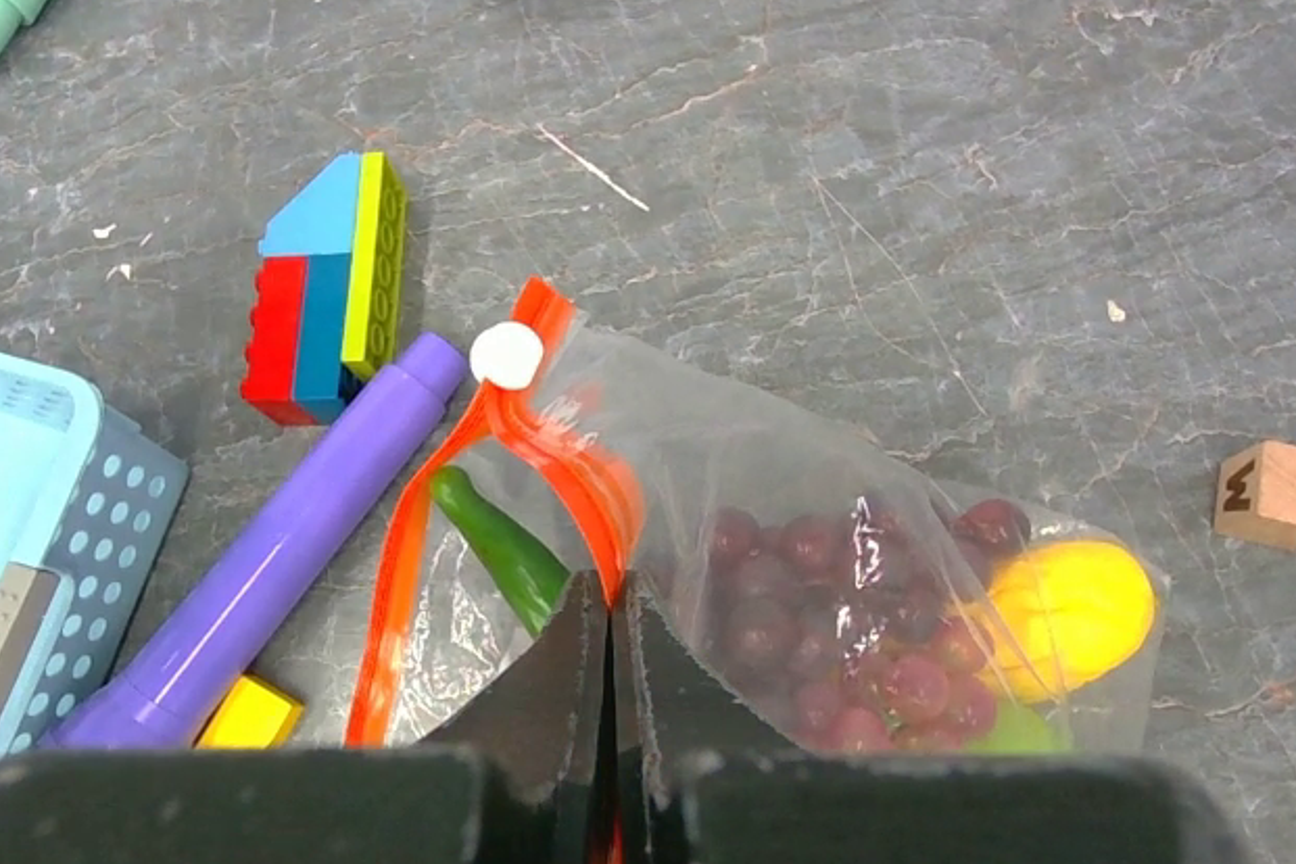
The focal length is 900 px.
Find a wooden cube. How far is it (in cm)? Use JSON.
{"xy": [1280, 483], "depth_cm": 31.6}
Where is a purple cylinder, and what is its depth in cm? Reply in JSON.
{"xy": [149, 710], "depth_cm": 32.2}
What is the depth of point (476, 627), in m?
0.353
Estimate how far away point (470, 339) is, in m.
0.388
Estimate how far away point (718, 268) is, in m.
0.388
